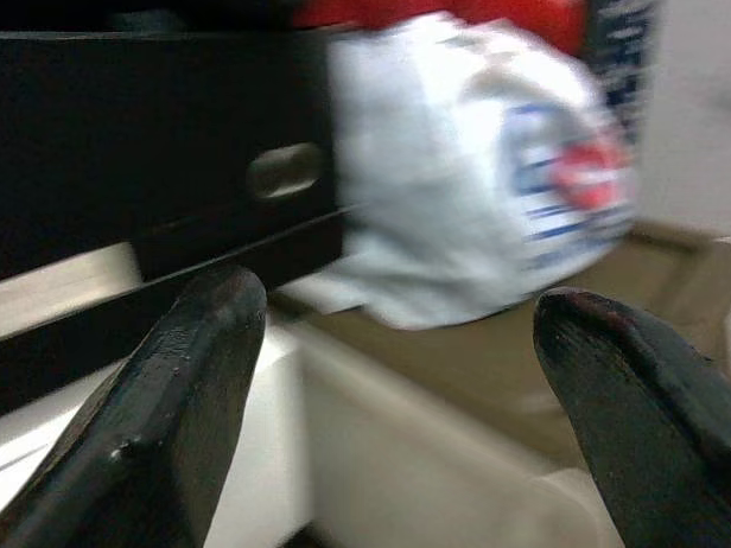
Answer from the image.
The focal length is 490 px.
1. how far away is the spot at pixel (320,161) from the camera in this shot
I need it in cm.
25.3 centimetres
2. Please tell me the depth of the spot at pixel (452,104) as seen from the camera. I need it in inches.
13.0 inches
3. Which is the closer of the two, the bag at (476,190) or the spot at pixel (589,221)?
the bag at (476,190)
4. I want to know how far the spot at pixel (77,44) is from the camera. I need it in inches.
6.2 inches
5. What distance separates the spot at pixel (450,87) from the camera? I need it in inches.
13.1 inches
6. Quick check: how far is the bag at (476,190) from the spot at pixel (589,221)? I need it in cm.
13.0 centimetres
